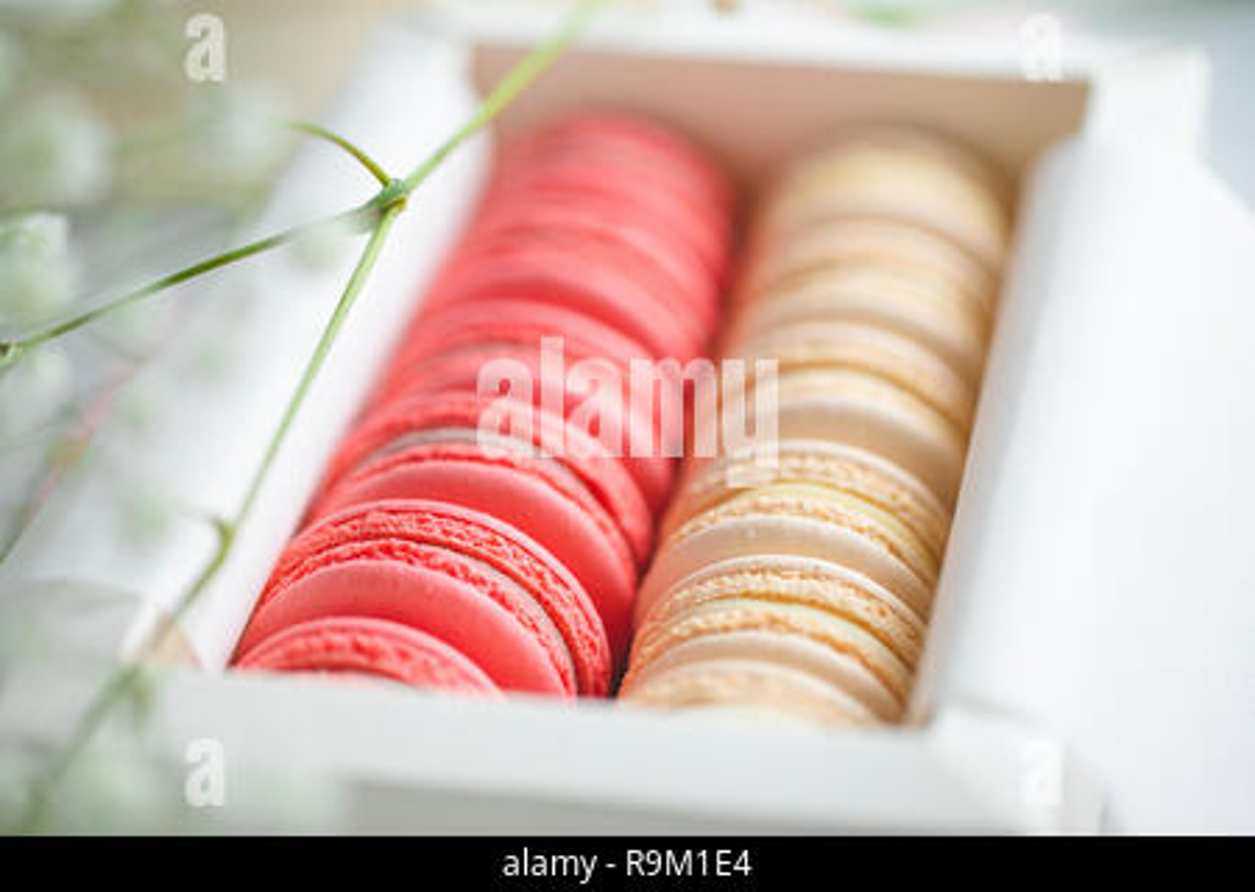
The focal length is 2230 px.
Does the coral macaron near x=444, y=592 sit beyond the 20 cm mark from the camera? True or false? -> True
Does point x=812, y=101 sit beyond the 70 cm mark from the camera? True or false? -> False
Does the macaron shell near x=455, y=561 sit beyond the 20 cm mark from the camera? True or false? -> True
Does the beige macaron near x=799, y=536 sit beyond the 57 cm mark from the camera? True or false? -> False
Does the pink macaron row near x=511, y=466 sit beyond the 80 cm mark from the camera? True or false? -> False
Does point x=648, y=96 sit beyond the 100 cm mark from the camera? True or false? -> False
